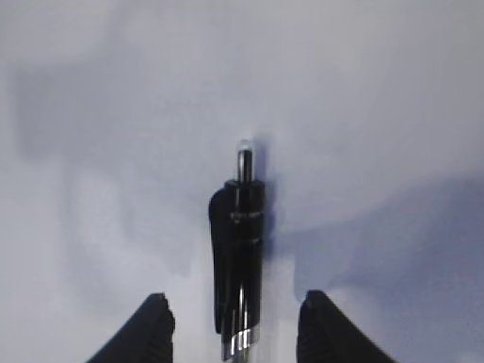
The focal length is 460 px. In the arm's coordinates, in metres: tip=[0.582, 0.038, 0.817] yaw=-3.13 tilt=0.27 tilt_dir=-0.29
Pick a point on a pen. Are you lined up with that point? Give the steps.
Pen: at (238, 310)
Spot straight below the gripper: (241, 284)
Error right in the picture ≈ -0.001 m
Error up in the picture ≈ -0.008 m
Picture right, in the arm's axes = (cos(yaw), sin(yaw)) = (cos(-3.13), sin(-3.13)) = (-1.000, -0.012)
Picture up, in the arm's axes = (-sin(yaw), cos(yaw)) = (0.012, -1.000)
Move = error right · picture right + error up · picture up = -0.001 · (-1.000, -0.012) + (-0.008) · (0.012, -1.000) = (0.001, 0.008) m
Goal = tip + move = (0.582, 0.038) + (0.001, 0.008) = (0.583, 0.046) m
Distance to move = √(0.001² + 0.008²) = 0.008 m
Lined up (within 0.02 m)? 0.008 < 0.02, so yes
